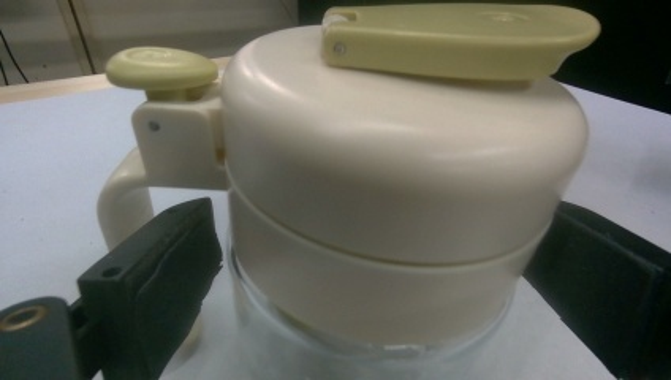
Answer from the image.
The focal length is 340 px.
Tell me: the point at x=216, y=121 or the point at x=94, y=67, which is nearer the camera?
The point at x=216, y=121

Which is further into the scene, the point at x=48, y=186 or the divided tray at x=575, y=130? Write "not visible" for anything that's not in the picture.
not visible

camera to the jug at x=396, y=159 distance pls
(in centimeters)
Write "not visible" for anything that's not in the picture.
About 4.5 cm

